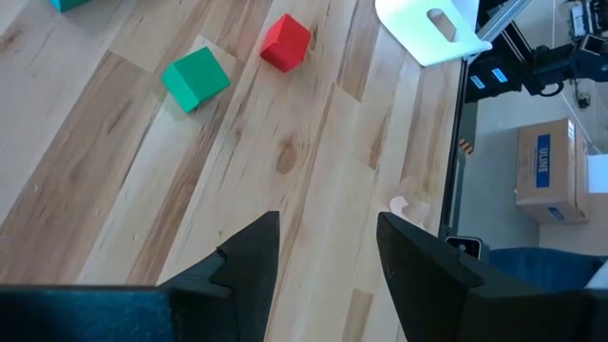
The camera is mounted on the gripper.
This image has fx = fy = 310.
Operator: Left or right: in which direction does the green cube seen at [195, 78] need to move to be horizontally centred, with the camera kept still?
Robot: right
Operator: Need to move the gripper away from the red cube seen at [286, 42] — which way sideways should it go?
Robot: right
